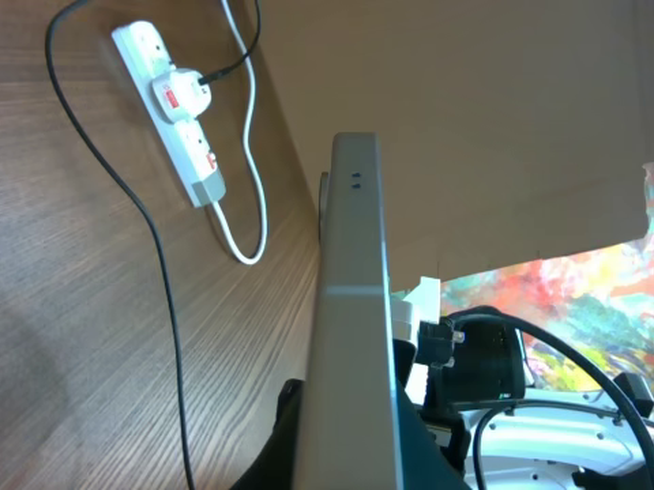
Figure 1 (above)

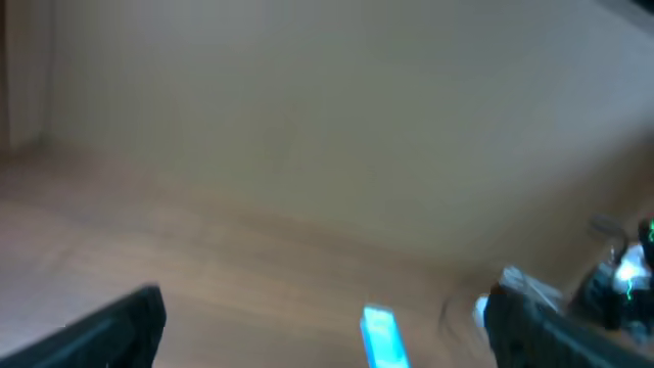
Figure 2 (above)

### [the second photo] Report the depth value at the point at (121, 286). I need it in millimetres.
519 mm.

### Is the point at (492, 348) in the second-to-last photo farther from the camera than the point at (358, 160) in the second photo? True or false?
False.

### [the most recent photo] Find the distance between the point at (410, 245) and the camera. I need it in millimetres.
990 mm.

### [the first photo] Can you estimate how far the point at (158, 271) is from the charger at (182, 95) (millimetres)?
181 mm.

